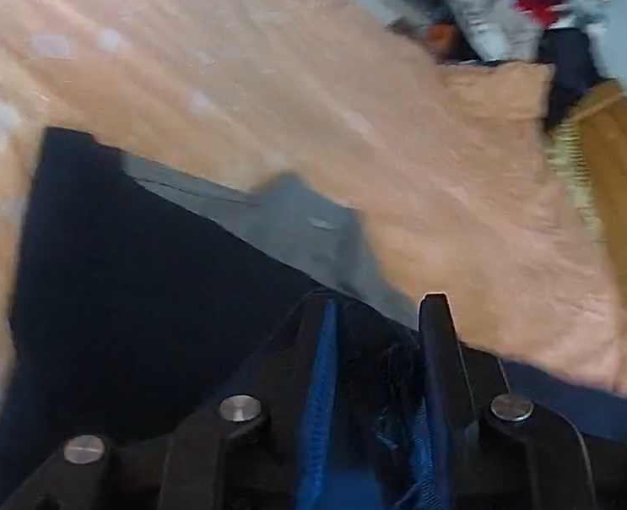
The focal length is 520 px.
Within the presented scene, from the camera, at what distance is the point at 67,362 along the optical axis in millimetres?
241

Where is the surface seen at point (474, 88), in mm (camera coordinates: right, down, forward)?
(471, -487, 1419)

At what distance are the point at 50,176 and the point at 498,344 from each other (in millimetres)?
662

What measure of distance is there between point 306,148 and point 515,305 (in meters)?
0.499

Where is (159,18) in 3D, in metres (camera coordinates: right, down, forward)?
(-0.159, -0.227, 0.462)

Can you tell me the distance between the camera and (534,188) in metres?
1.215

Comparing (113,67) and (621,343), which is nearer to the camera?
(113,67)

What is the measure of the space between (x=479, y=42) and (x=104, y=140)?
55.89 inches

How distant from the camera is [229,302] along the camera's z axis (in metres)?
0.341

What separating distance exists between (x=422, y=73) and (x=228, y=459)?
1.302 metres

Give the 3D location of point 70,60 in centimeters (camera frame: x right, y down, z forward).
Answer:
(-18.7, -13.7, 34.0)

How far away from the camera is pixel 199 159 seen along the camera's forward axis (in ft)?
1.364

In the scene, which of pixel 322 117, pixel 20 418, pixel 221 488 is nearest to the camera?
pixel 221 488

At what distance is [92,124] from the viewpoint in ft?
1.100

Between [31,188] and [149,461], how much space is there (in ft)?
0.834

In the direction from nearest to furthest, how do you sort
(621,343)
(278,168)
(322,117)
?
(278,168) < (322,117) < (621,343)

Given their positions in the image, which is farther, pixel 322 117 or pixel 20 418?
pixel 322 117

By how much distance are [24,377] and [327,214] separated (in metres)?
0.354

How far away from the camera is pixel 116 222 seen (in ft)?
1.014

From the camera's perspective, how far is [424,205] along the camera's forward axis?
0.790m

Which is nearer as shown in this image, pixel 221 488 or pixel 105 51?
pixel 221 488

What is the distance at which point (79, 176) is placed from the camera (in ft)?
0.990

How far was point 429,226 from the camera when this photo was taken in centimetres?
75.7
